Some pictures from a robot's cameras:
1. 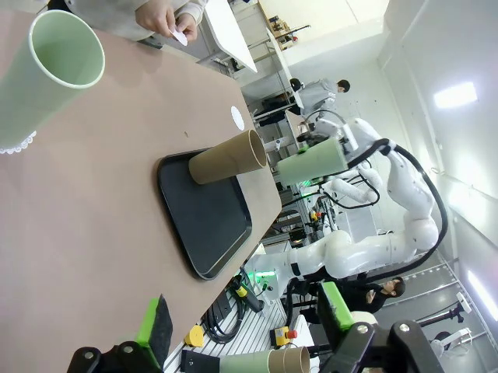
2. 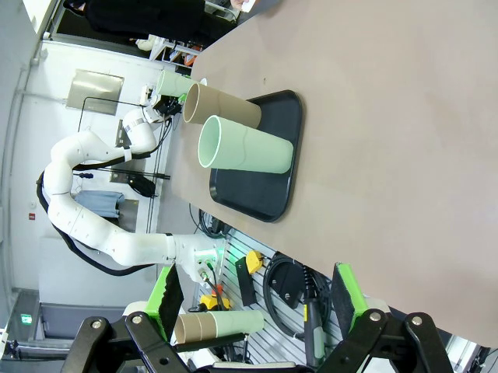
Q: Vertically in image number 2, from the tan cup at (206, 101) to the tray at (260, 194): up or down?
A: Down
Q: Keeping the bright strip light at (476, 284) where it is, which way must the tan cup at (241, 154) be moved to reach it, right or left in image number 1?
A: Right
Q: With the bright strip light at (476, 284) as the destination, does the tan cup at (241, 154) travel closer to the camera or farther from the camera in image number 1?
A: Farther
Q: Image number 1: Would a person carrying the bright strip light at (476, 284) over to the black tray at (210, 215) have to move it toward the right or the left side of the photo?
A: Left
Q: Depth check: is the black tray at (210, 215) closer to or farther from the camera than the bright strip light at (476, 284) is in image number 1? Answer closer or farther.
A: Closer
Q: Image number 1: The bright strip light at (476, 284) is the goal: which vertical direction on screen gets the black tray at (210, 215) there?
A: Down
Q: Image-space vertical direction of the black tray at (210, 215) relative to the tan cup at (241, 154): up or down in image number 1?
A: Down
